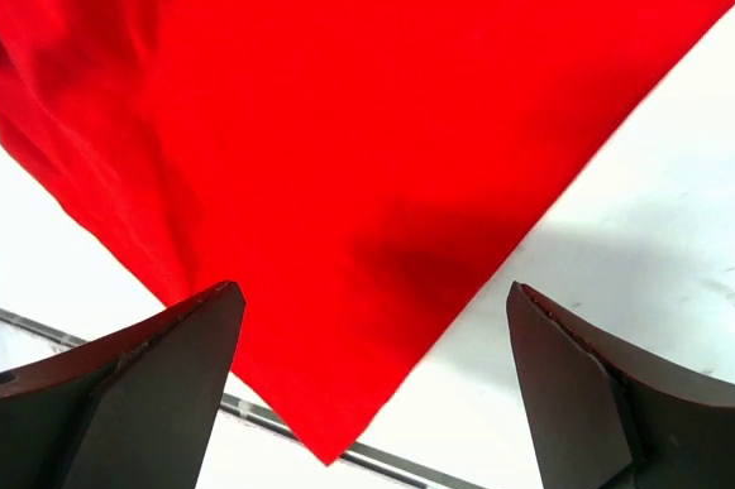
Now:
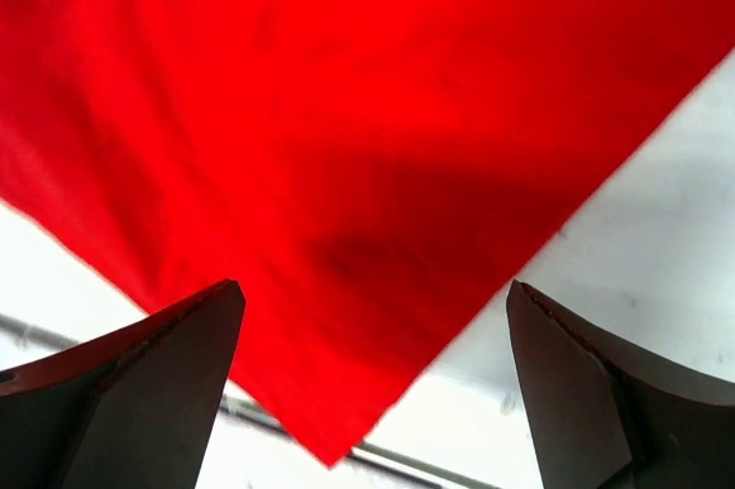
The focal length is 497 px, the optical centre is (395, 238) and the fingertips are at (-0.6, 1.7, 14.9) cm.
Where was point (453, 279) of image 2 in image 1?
[435, 291]
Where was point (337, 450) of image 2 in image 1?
[334, 448]
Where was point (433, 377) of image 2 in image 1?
[419, 376]
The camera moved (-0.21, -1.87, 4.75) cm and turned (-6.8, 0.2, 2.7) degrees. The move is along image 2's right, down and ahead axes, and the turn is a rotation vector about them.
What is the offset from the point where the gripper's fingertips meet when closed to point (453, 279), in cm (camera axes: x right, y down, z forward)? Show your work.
Match in image 1: (435, 291)
Lens distortion: small
With the camera's turn undone = (435, 291) rotated by (6.8, -0.2, -2.7) degrees = (434, 230)
Shift in y = 230 - 279 = -49 px
Pixels from centre = 230 - 238 = -8 px
Depth = (focal length * move down - pixels from centre * move ahead) / shift = (497 * (-1.87) - (-8) * 4.75) / (-49) = (-929.39 - (-38)) / (-49) = -891.39 / (-49) = 18.2 cm
Right of the camera = (x - centre x) * depth / focal length = (453 - 395) * 18.2 / 497 = 2.1 cm
Down from the camera = (y - centre y) * depth / focal length = (279 - 238) * 18.2 / 497 = 1.5 cm
From the fingertips = (right, down, depth) - fingertips = (2.1, 1.5, 18.2) - (-0.6, 1.7, 14.9) = (2.7, -0.2, 3.3) cm
Between the fingers? no
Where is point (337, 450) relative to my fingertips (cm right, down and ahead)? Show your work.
Match in image 1: (334, 448)
Lens distortion: small
With the camera's turn undone = (334, 448) rotated by (6.8, -0.2, -2.7) degrees = (343, 384)
Shift in y = 384 - 450 = -66 px
Pixels from centre = 384 - 238 = 146 px
Depth = (focal length * move down - pixels from centre * move ahead) / shift = (497 * (-1.87) - 146 * 4.75) / (-66) = (-929.39 - 693.5) / (-66) = -1622.89 / (-66) = 24.6 cm
Right of the camera = (x - centre x) * depth / focal length = (337 - 395) * 24.6 / 497 = -2.9 cm
Down from the camera = (y - centre y) * depth / focal length = (450 - 238) * 24.6 / 497 = 10.5 cm
From the fingertips = (right, down, depth) - fingertips = (-2.9, 10.5, 24.6) - (-0.6, 1.7, 14.9) = (-2.3, 8.8, 9.7) cm
Between the fingers? no
